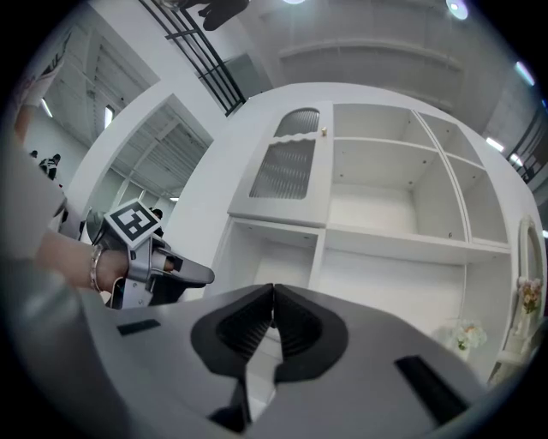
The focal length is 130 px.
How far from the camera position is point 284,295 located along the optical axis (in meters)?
0.09

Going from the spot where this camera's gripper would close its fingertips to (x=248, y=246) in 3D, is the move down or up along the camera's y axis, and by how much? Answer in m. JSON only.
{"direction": "down", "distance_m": 0.051}

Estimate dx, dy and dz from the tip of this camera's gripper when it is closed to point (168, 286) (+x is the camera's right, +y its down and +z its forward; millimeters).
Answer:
(-163, 55, 49)

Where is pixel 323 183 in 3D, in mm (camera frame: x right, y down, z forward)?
(121, -91, 311)

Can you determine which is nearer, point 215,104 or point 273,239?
point 273,239

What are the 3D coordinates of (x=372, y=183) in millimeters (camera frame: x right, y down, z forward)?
(431, -158, 484)

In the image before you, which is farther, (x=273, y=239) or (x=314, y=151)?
(x=273, y=239)

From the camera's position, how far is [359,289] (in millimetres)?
382

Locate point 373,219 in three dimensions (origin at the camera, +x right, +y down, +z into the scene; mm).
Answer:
(399, 5, 452)

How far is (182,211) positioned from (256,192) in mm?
1017

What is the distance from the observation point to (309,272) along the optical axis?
47.5 cm

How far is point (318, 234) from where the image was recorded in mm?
284

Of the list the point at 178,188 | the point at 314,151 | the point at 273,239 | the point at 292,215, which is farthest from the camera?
the point at 178,188

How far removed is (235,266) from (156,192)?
246.12 inches

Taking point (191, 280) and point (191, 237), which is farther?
point (191, 237)

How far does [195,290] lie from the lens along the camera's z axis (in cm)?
62.2

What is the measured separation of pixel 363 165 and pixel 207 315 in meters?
0.59

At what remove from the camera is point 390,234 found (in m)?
0.22

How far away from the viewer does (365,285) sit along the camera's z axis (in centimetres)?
37.8

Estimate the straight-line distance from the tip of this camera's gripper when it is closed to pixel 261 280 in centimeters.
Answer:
48.2

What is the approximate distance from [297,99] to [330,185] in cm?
151.1

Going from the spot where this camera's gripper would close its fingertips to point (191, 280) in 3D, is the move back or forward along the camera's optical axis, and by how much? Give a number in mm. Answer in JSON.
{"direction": "forward", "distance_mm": 63}

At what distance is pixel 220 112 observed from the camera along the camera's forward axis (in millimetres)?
1431

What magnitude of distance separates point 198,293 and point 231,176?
2.664ft

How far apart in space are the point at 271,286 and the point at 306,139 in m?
0.46

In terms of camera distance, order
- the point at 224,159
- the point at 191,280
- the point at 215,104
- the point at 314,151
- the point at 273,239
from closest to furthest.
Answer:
the point at 191,280
the point at 314,151
the point at 273,239
the point at 224,159
the point at 215,104

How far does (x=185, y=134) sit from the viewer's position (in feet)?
5.39
